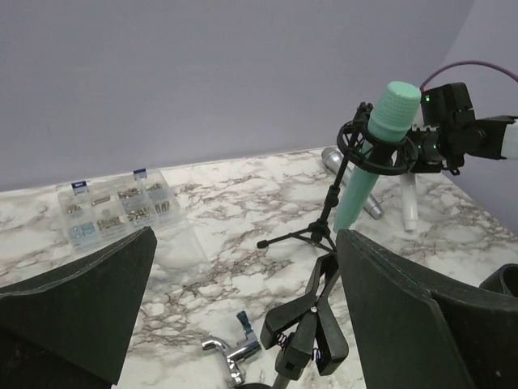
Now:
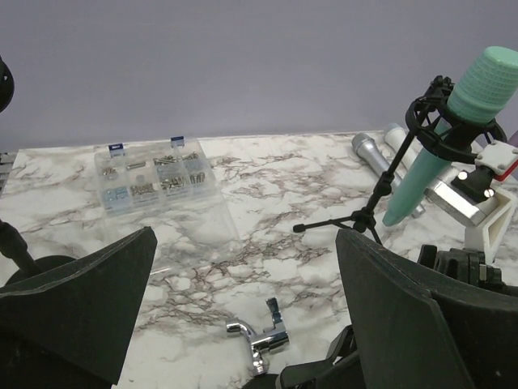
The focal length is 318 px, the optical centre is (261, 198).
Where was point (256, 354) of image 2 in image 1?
[232, 366]
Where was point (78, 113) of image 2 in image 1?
[38, 154]
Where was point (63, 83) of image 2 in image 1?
[21, 127]
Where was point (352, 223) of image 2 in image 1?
[309, 234]
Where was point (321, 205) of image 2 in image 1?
[281, 220]
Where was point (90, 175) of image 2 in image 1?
[54, 214]
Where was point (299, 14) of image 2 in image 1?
[243, 51]
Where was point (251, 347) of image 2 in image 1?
[227, 360]
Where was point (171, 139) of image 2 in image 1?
[134, 172]
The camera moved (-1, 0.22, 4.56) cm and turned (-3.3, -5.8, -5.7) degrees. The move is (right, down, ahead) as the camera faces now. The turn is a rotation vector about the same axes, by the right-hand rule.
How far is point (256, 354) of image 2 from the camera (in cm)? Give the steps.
In image 1: (232, 366)
Lens distortion: small
With the camera's turn undone = (232, 366) rotated by (3.3, 5.8, 5.7) degrees = (250, 340)
Disparity in y = 340 − 354 = -14 px
Pixels from centre = 340 − 198 = 142 px
Depth = (focal length × move down − pixels from centre × move ahead) / disparity = (318 × 0.22 − 142 × 4.56) / (-14) = (69.96 − 647.52) / (-14) = -577.56 / (-14) = 41.3 cm
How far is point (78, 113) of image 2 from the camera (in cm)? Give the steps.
In image 1: (38, 154)
Lens distortion: small
With the camera's turn undone = (38, 154) rotated by (3.3, 5.8, 5.7) degrees = (87, 119)
Disparity in x = 87 − 78 = 9 px, too small to triangulate
Depth ≈ 61.3 cm
